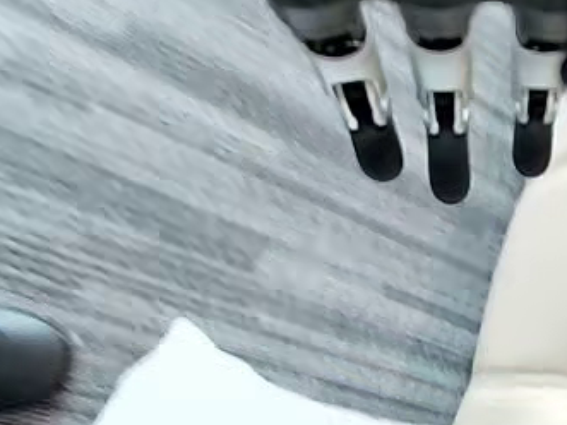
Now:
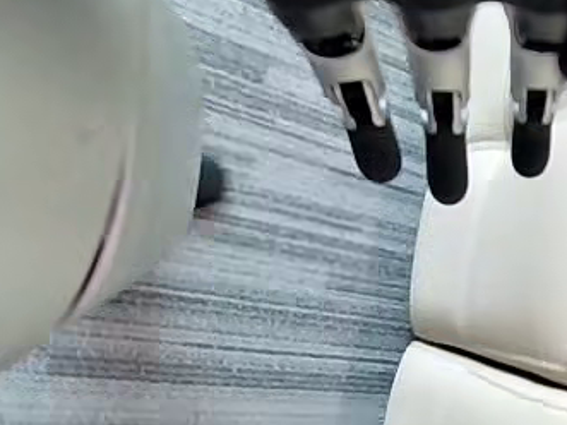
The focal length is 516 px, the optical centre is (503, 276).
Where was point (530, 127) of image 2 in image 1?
on the gripper
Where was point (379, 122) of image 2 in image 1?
on the gripper
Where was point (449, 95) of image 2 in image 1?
on the gripper
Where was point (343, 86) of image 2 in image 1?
on the gripper
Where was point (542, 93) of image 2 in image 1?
on the gripper
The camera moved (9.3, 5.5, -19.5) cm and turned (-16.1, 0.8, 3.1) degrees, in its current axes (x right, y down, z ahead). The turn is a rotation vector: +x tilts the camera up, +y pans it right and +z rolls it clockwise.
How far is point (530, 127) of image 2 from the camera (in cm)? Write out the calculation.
Same point in image 1: it moves with the camera, so can't triangulate
Estimated depth: about 16.6 cm
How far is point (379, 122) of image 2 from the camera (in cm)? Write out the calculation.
Same point in image 1: it moves with the camera, so can't triangulate
Estimated depth: about 14.4 cm
